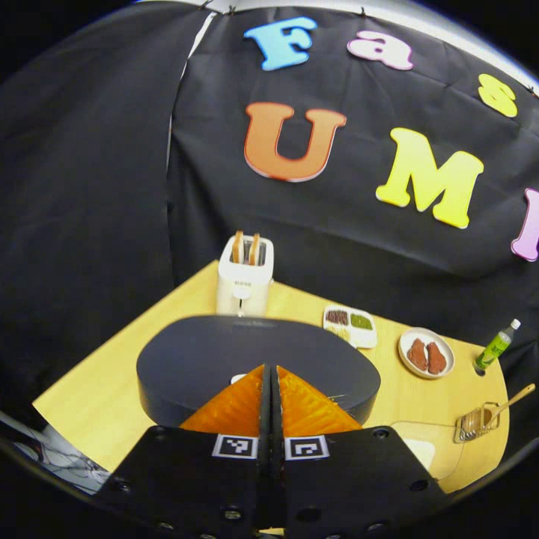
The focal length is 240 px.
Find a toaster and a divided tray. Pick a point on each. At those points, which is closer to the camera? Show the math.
Toaster: pixel (243, 278), depth ≈ 48.4 cm
Divided tray: pixel (349, 326), depth ≈ 62.7 cm
Depths: 48.4 < 62.7
Closer: toaster
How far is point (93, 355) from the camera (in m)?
0.37
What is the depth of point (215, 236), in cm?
89.1
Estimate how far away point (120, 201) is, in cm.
64.0
